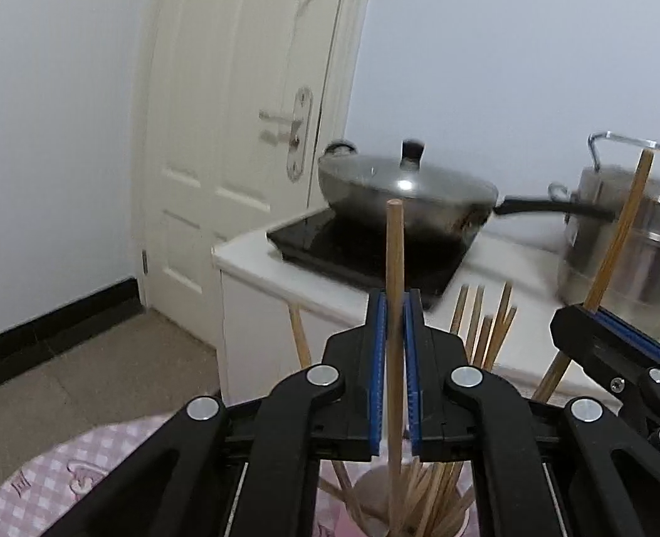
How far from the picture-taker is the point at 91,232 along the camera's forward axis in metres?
1.387

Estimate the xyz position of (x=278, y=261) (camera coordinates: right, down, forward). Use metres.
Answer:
(-0.079, -0.009, 0.596)

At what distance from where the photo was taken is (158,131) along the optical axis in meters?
1.300

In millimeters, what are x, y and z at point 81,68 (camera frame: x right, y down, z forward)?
(-952, -659, 1065)

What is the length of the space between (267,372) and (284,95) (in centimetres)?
73.6

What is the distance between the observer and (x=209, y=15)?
103.0 centimetres

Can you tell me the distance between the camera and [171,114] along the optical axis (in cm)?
123.9

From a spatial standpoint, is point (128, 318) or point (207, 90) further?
point (128, 318)

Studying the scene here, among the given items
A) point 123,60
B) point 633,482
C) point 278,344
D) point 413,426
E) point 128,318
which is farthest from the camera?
point 128,318

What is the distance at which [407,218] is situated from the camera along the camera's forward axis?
0.535 meters

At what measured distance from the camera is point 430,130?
2.719 feet

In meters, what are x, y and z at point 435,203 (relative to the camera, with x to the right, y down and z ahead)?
(0.145, -0.088, 0.512)

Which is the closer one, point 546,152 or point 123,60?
point 546,152

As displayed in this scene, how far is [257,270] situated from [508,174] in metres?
0.580

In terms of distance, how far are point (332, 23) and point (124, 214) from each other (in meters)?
1.184

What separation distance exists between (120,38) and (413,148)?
1281 millimetres

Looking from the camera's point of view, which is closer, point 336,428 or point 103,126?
point 336,428

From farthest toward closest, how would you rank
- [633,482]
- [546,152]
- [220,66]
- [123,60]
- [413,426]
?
[123,60], [220,66], [546,152], [413,426], [633,482]

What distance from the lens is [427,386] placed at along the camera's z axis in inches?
3.10

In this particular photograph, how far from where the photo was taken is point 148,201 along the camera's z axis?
57.30 inches

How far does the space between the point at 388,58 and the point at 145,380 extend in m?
1.312

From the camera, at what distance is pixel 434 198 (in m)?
0.509

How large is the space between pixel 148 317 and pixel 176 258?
1.207 feet
